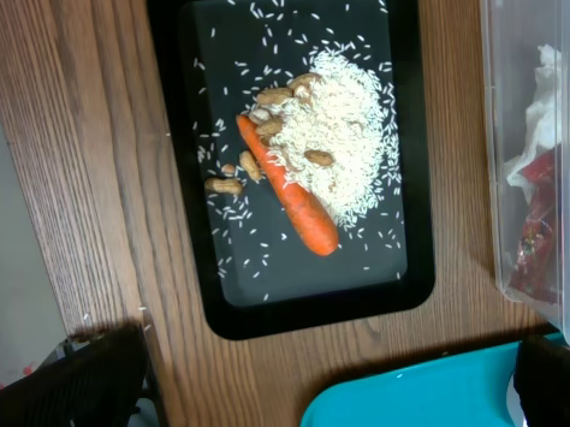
- To get my fingers lined up with the teal tray at (446, 391), which way and how far do I move sideways, in centimeters?
- 11.6 centimeters to the right
- To get my fingers lined up with the carrot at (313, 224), which way and how far do I move sideways, in centimeters?
- 1.5 centimeters to the left
- To get my fingers lined up with the black tray at (310, 290), which way and how far do I move sideways, in centimeters?
- 1.9 centimeters to the left
- Would the hand remain short of the teal tray at (446, 391) following a 50 centimeters forward move along its axis? Answer yes or no.
- No
- What is the depth gap between the gripper fingertips and the carrot, along the approach direction only, in centimeters?
- 20.5 centimeters
- I need the approach-axis distance from the fingertips to the black tray at (310, 290). Give it in centimeters.
- 21.0 centimeters
